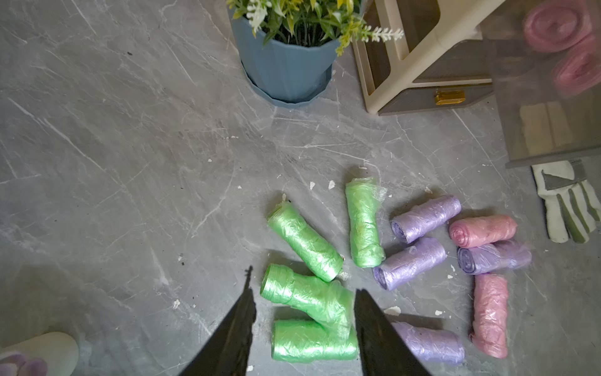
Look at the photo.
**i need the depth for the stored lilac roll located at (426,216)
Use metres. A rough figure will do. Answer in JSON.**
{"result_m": 0.29}

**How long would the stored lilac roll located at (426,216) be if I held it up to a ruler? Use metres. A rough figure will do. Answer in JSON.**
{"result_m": 0.10}

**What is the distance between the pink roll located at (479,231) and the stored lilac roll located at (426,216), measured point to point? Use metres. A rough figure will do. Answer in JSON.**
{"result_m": 0.09}

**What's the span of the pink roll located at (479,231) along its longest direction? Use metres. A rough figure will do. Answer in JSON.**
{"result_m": 0.11}

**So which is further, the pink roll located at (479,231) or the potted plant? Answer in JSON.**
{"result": "pink roll"}

